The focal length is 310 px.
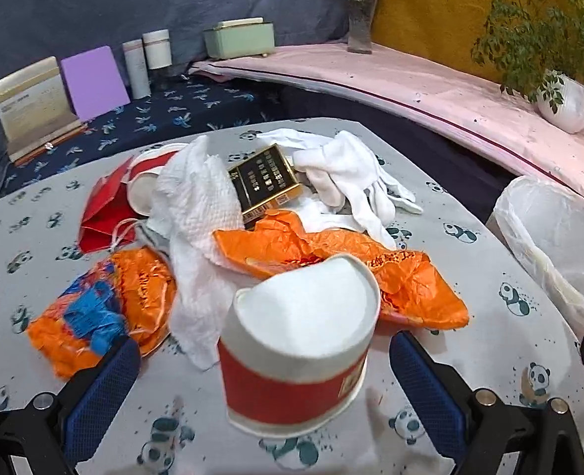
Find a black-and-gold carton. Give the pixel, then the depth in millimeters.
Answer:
(264, 183), 233 millimeters

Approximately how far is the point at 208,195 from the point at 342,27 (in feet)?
4.159

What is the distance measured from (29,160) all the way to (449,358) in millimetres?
821

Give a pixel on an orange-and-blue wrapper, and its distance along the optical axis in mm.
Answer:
[107,310], 149 mm

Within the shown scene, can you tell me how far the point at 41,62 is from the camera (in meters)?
0.511

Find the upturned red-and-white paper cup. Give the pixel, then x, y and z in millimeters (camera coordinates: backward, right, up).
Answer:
(297, 345), at (-86, 2, -31)

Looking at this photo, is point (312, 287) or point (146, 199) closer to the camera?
point (312, 287)

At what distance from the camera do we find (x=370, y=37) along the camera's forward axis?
36.88 inches

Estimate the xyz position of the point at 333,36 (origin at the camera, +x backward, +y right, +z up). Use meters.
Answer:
(-1.093, 0.197, 0.854)

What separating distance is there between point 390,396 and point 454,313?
5.6 centimetres

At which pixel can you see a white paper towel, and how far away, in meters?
(197, 215), 0.178 meters

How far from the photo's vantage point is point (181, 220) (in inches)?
6.77

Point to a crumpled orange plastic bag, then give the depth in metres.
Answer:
(410, 282), 0.175 metres

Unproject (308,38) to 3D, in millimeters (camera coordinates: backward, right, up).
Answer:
(-1042, 84, 797)

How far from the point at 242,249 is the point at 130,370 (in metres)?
0.104

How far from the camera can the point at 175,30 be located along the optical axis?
29.54 inches

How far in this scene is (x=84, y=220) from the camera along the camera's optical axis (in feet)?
0.715

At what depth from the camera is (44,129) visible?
0.550 metres

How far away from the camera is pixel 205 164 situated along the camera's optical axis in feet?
0.673

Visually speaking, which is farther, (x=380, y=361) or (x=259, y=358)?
(x=380, y=361)

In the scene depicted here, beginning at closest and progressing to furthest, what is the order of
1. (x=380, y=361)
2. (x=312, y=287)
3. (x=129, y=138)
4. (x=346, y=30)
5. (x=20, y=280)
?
(x=312, y=287), (x=380, y=361), (x=20, y=280), (x=129, y=138), (x=346, y=30)

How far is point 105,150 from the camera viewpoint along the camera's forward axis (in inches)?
19.20

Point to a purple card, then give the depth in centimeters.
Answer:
(93, 82), 65.1 centimeters
